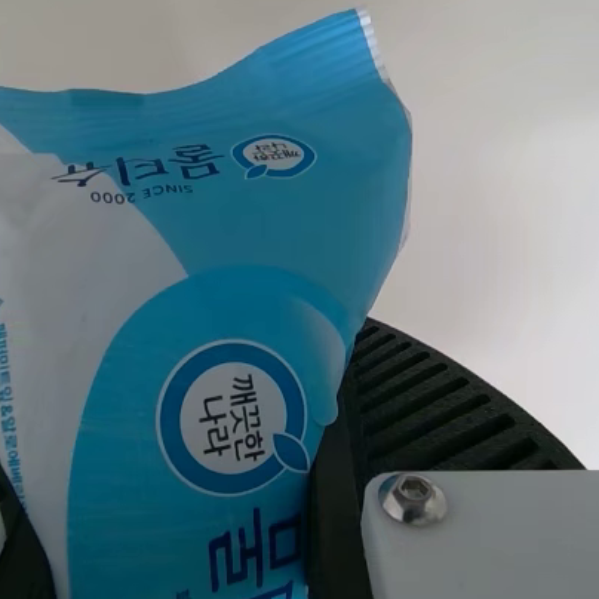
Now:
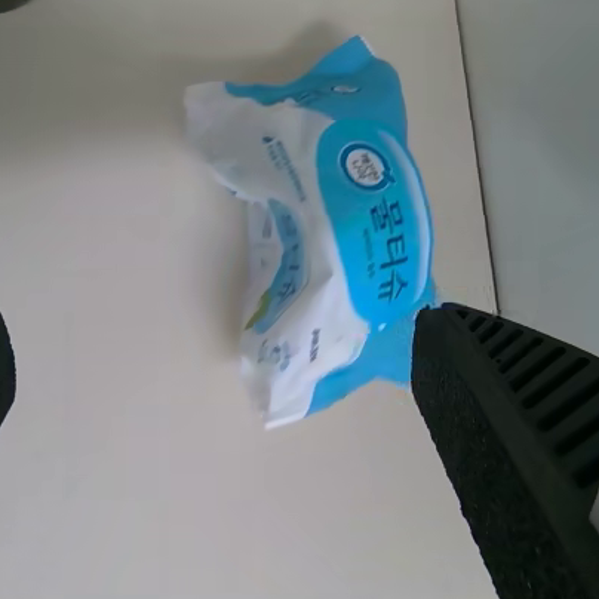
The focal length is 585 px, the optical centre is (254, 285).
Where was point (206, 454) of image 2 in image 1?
out of view
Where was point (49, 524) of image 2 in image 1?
out of view
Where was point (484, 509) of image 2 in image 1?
on the gripper
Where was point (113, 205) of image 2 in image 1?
out of view
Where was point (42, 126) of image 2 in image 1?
out of view
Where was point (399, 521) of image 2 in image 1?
out of view
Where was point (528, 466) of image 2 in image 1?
on the gripper
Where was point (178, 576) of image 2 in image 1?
out of view
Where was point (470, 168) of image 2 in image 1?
out of view
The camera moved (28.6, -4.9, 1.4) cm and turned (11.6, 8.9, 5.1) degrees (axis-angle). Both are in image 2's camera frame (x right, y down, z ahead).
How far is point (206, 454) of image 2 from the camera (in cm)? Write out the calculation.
In image 1: out of view, so can't triangulate
Estimated depth ≈ 25.1 cm
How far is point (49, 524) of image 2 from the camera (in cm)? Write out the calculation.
In image 1: out of view, so can't triangulate
Estimated depth ≈ 23.4 cm
